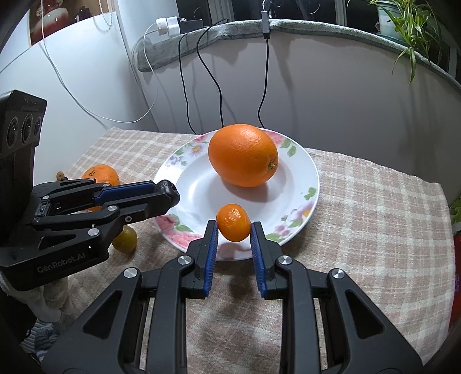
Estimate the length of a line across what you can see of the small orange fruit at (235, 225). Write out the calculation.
Actual size: about 2.8 cm
Edges: (222, 206), (244, 238)
Size in the image = sqrt((244 - 222)^2 + (238 - 206)^2) = 39 px
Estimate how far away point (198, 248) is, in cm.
9.1
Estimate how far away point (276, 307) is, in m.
0.12
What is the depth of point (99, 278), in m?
0.14
